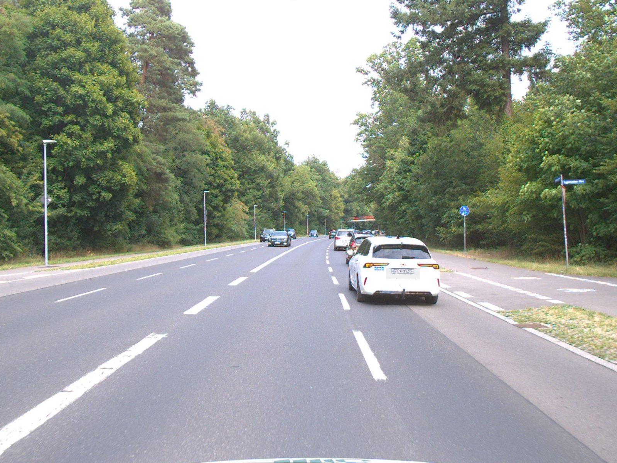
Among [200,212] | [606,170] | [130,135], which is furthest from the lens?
[200,212]

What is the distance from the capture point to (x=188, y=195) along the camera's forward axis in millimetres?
70300

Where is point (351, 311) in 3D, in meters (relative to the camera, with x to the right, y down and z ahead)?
(0.84, 1.50, 12.27)

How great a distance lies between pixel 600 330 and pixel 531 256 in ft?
71.8

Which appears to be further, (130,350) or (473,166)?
(473,166)

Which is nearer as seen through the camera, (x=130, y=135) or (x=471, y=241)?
(x=130, y=135)

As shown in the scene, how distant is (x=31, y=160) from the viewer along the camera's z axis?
104 ft

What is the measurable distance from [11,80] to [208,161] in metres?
36.9

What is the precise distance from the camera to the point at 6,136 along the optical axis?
2917cm

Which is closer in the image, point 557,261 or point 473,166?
point 557,261

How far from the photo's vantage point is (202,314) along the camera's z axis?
11449mm

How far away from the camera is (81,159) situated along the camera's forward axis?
3402 cm

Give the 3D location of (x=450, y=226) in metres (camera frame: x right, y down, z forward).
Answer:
(10.64, -0.36, 47.18)

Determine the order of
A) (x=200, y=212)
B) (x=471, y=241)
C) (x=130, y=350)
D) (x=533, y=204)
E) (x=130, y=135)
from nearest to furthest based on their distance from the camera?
(x=130, y=350) → (x=533, y=204) → (x=130, y=135) → (x=471, y=241) → (x=200, y=212)

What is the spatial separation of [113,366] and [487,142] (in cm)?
4213

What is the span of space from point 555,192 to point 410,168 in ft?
115

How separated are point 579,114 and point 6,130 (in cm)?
2645

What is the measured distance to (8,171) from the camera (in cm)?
2699

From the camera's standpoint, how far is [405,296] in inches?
492

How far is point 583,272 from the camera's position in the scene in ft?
74.4

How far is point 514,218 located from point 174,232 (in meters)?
34.5

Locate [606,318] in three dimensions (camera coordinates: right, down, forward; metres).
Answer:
(5.35, 1.49, 11.35)

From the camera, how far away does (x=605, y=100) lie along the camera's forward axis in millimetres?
24881
